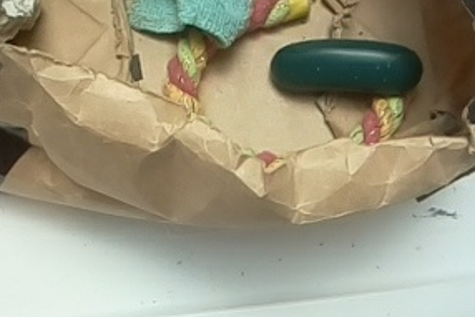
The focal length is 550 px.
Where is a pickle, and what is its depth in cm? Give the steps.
Position in the image: (346, 65)
Endpoints: (269, 66), (422, 68)
Size in pixels = sqrt((422 - 269)**2 + (68 - 66)**2) = 153 px
Physical size ~ 7.7 cm
Depth = focal length * physical size / size in pixels = 550 * 7.7 / 153 = 27.7 cm
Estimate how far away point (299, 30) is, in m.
0.300
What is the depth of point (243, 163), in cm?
17.5
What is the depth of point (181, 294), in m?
0.302
